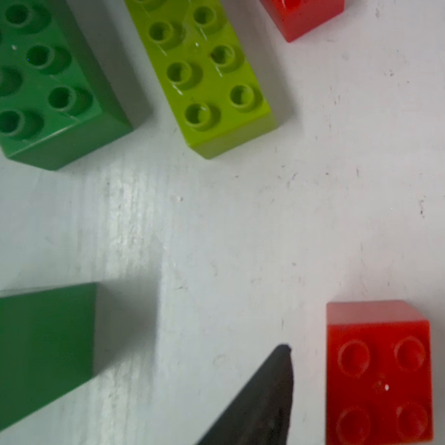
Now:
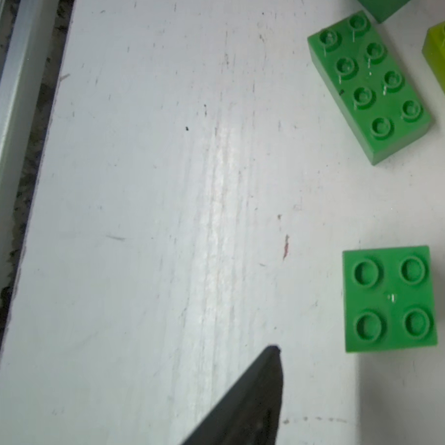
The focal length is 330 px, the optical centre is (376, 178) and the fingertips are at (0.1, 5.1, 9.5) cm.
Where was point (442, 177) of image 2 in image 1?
[151, 186]
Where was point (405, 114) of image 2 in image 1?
[53, 107]
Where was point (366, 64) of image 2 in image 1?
[8, 34]
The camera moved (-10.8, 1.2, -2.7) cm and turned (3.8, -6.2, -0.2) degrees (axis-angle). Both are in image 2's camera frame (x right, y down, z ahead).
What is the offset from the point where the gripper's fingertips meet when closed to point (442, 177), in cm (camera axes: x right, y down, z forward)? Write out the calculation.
Same point in image 1: (151, 186)
Lens distortion: small
With the camera's turn undone = (151, 186) rotated by (-3.8, 6.2, 0.2) degrees = (199, 206)
Disparity in x = 199 - 442 = -243 px
Pixels from centre = 199 - 376 = -177 px
Depth = (focal length * move right - pixels from centre * move ahead) / disparity = (330 * (-10.8) - (-177) * (-2.7)) / (-243) = (-3564 - 477.9) / (-243) = -4041.9 / (-243) = 16.6 cm
Right of the camera = (x - centre x) * depth / focal length = (442 - 376) * 16.6 / 330 = 3.3 cm
Down from the camera = (y - centre y) * depth / focal length = (177 - 178) * 16.6 / 330 = -0.1 cm
From the fingertips = (right, down, depth) - fingertips = (3.3, -0.1, 16.6) - (0.1, 5.1, 9.5) = (3.2, -5.2, 7.1) cm
Between the fingers? no
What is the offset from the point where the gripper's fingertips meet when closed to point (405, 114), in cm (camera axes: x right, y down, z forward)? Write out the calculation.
Same point in image 1: (53, 107)
Lens distortion: small
With the camera's turn undone = (53, 107) rotated by (-3.8, 6.2, 0.2) degrees = (120, 134)
Disparity in x = 120 - 405 = -285 px
Pixels from centre = 120 - 376 = -256 px
Depth = (focal length * move right - pixels from centre * move ahead) / disparity = (330 * (-10.8) - (-256) * (-2.7)) / (-285) = (-3564 - 691.2) / (-285) = -4255.2 / (-285) = 14.9 cm
Right of the camera ≈ 1.3 cm
Down from the camera ≈ -2.7 cm
From the fingertips = (right, down, depth) - fingertips = (1.3, -2.7, 14.9) - (0.1, 5.1, 9.5) = (1.2, -7.8, 5.4) cm
Between the fingers? no
